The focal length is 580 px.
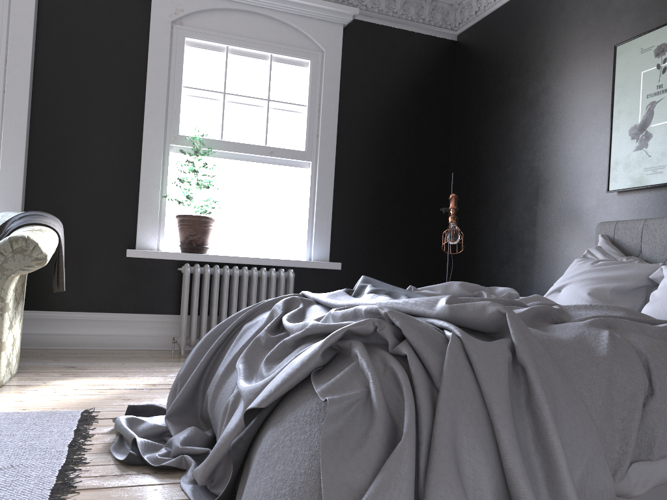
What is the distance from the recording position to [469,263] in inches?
233

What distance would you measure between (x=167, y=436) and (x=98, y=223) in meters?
3.11

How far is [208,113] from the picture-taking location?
544cm

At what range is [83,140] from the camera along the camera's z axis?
5161 mm

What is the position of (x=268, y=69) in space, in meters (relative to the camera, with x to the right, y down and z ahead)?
(-0.63, -1.87, 5.63)

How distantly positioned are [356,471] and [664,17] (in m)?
3.93

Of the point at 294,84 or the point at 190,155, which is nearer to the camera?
the point at 190,155

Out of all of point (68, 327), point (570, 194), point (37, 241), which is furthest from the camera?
point (68, 327)

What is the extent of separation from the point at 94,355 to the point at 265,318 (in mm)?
2742

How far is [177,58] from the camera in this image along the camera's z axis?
5316 millimetres

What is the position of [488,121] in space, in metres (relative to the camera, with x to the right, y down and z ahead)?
(1.54, -1.40, 5.76)

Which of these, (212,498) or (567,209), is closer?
(212,498)

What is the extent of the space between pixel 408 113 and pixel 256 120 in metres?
1.70

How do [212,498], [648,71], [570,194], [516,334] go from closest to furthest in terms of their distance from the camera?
[516,334], [212,498], [648,71], [570,194]

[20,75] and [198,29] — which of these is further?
[198,29]

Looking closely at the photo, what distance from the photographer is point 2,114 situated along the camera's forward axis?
486 centimetres

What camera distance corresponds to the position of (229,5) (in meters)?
5.44

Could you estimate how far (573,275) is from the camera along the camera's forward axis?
3551 millimetres

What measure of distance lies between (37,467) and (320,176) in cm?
401

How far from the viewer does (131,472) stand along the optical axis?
2273 mm

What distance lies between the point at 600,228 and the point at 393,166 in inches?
100

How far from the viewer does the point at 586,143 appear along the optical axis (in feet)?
14.7

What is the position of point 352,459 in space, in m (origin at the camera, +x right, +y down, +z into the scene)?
(0.05, 0.50, 1.45)
